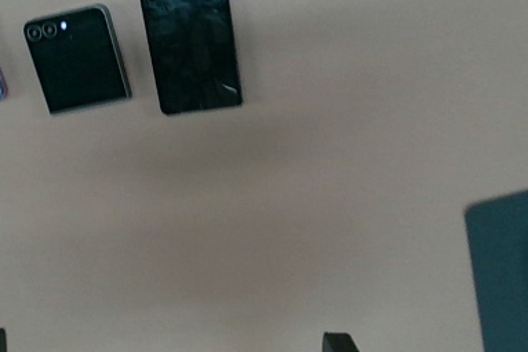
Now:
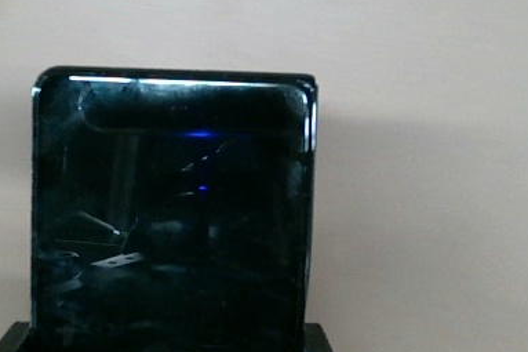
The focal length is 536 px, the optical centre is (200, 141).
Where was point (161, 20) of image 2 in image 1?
out of view
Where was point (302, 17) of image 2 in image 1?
out of view
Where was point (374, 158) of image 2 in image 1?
out of view
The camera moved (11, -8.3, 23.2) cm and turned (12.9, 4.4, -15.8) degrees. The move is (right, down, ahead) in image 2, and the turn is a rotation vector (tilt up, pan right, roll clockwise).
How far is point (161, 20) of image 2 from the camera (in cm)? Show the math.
In image 1: out of view, so can't triangulate
Depth ≈ 20.5 cm
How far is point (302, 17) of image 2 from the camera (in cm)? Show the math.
In image 1: out of view, so can't triangulate
Depth ≈ 20.3 cm
